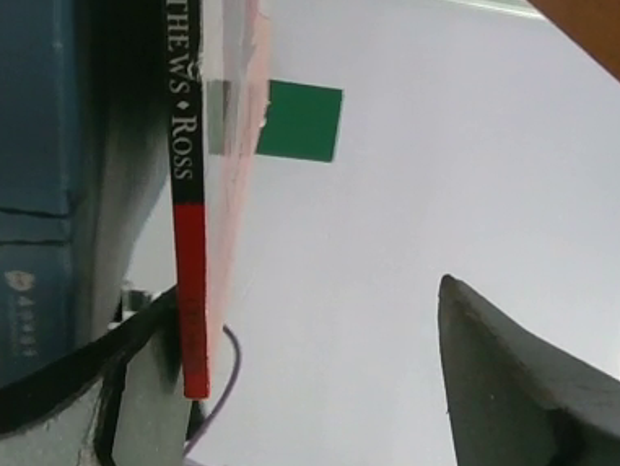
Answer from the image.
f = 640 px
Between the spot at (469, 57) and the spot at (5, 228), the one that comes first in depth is the spot at (5, 228).
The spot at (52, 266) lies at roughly 10.2 centimetres from the camera.
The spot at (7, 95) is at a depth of 8.5 centimetres.
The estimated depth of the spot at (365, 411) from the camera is 104.7 centimetres.
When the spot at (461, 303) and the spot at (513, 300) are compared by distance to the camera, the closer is the spot at (461, 303).
